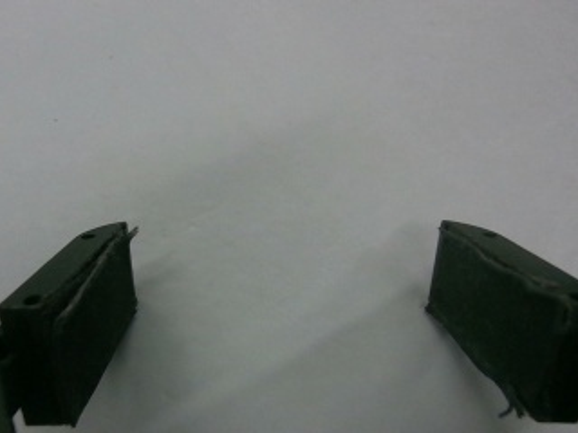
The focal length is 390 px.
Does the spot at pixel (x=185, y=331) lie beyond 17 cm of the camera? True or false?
False.

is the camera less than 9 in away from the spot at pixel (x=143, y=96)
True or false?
True.

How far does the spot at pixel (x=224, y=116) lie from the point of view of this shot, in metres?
0.138 m.

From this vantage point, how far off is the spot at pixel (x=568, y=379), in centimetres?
6.4 cm.

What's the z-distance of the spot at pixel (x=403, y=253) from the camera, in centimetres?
11.7 cm.

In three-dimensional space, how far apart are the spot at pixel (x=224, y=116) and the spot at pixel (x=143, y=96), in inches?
1.2 in.

